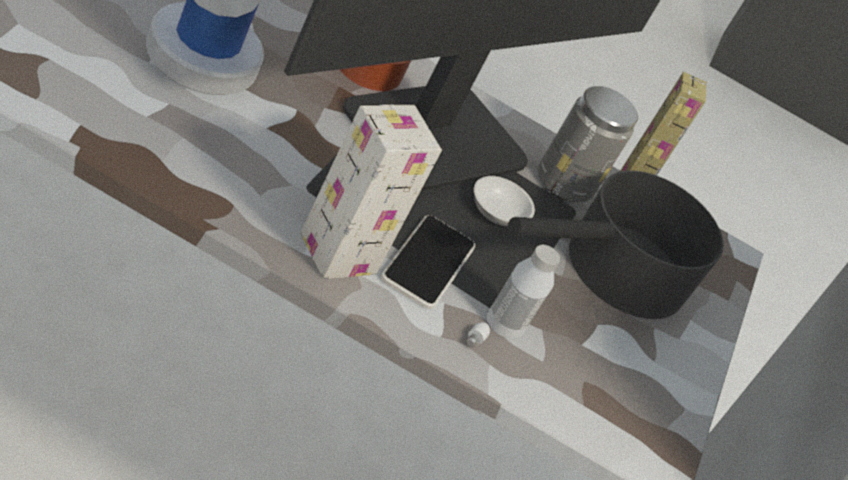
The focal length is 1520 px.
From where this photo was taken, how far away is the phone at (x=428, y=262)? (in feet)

Estimated at 5.8 ft.

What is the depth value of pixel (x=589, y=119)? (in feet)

6.3 ft.

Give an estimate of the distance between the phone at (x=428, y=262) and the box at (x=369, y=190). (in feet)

About 0.6 ft, straight-line.

